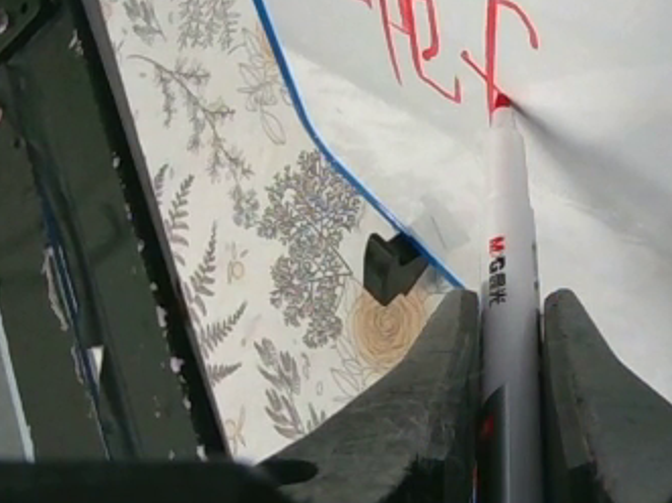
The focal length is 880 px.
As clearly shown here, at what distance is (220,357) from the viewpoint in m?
0.433

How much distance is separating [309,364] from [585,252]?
0.690 ft

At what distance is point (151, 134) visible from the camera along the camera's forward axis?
470mm

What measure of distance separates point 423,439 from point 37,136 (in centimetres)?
48.6

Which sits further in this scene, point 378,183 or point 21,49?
point 21,49

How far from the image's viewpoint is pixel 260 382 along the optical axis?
415 millimetres

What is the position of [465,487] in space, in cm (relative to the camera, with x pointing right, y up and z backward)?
(1.5, -2.7, -10.1)

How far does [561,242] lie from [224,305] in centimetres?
24.6

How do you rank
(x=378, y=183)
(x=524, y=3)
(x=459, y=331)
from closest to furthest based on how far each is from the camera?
(x=459, y=331), (x=524, y=3), (x=378, y=183)

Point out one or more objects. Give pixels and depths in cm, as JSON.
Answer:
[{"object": "grey marker", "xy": [510, 224], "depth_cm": 15.3}]

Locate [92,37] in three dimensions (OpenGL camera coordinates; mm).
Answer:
(-131, 120, -517)

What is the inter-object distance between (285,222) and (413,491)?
0.343 metres

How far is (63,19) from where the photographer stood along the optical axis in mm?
522

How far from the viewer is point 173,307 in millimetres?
462

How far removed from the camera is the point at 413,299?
0.360m

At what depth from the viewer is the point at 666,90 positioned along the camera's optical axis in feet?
0.442

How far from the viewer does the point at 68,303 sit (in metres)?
0.505

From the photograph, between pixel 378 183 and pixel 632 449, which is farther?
pixel 378 183
